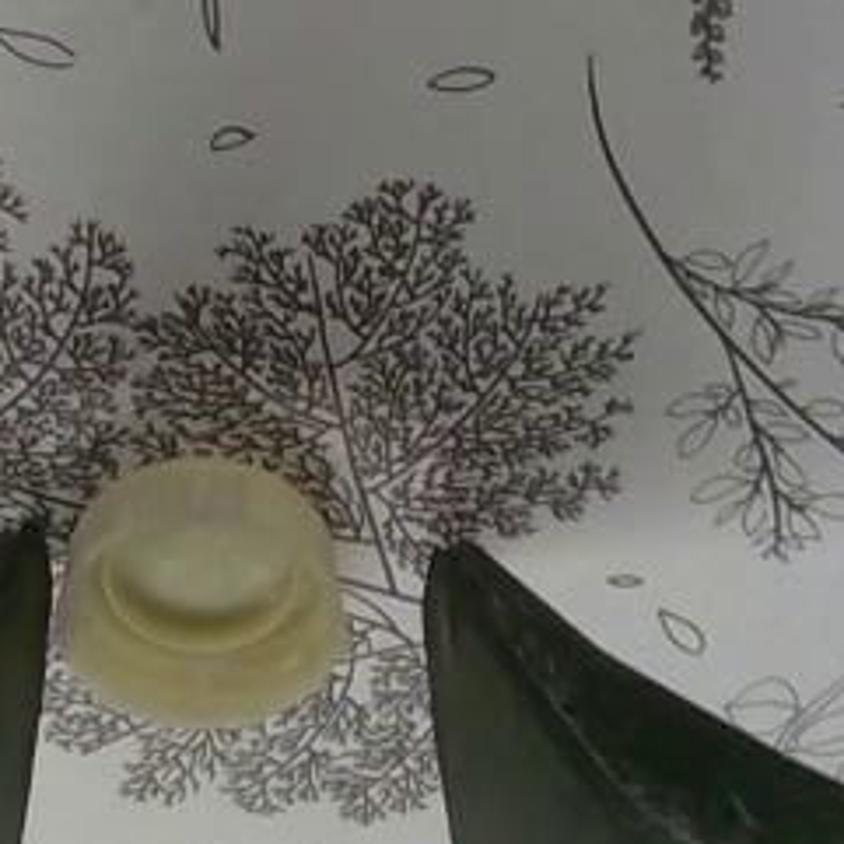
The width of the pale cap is 3 centimetres.
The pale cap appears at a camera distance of 15 centimetres.
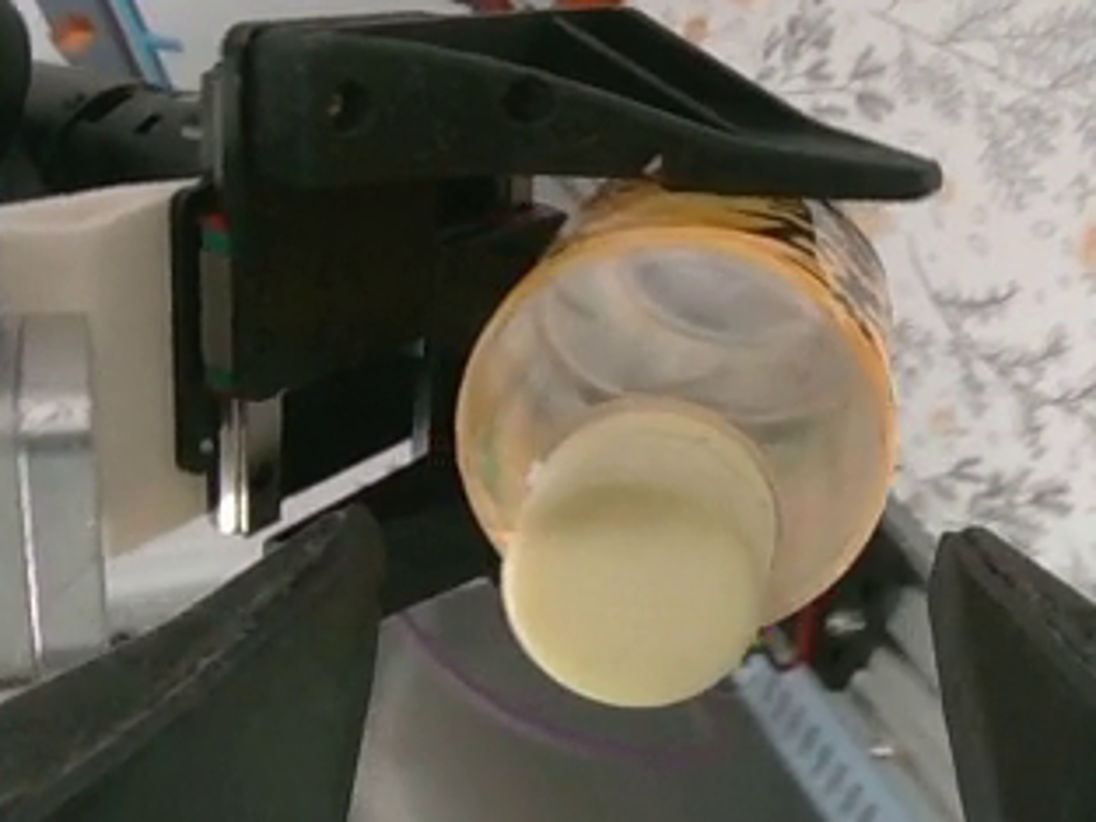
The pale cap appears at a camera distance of 15 centimetres.
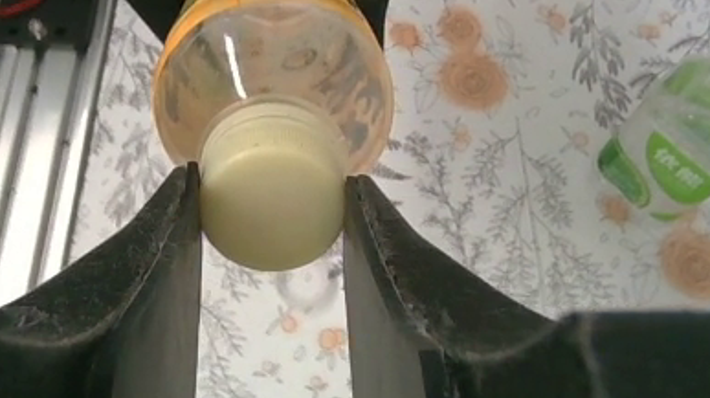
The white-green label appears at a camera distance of 36 centimetres.
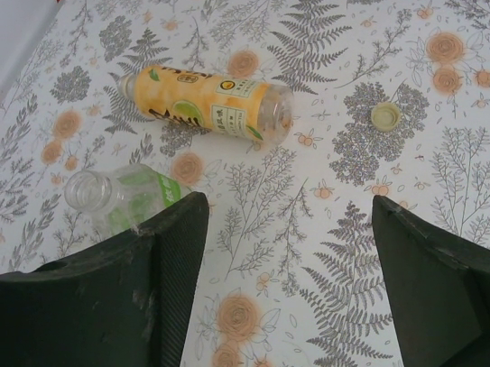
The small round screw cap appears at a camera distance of 38 centimetres.
